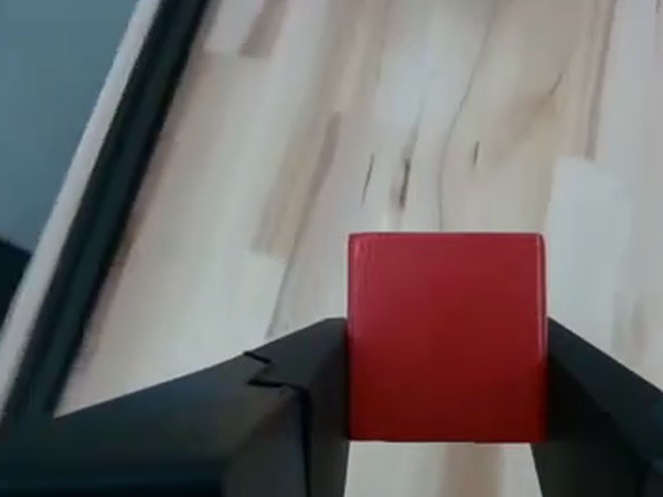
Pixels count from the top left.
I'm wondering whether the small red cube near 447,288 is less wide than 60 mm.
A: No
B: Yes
B
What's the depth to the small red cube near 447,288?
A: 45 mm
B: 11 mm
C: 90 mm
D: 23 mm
C
